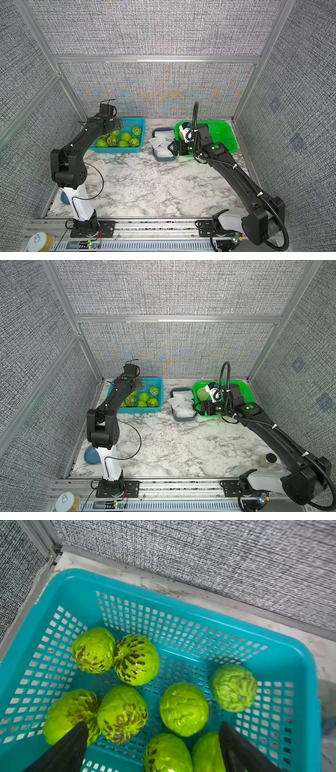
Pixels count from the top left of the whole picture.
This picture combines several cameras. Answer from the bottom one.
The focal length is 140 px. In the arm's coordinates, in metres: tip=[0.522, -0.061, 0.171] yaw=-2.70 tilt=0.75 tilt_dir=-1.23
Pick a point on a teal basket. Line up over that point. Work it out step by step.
Teal basket: at (75, 583)
Where the gripper would land: (144, 708)
Gap right in the picture ≈ -0.095 m
Gap up in the picture ≈ 0.152 m
Picture right, in the arm's axes = (cos(yaw), sin(yaw)) = (cos(-2.70), sin(-2.70)) = (-0.904, -0.427)
Picture up, in the arm's axes = (-sin(yaw), cos(yaw)) = (0.427, -0.904)
Move = gap right × picture right + gap up × picture up = -0.095 × (-0.904, -0.427) + 0.152 × (0.427, -0.904) = (0.151, -0.097) m
Goal = tip + move = (0.522, -0.061) + (0.151, -0.097) = (0.673, -0.158) m
Length of the move = √(0.151² + (-0.097)²) = 0.179 m
Lined up already (within 0.02 m)? 0.179 ≥ 0.02, so no
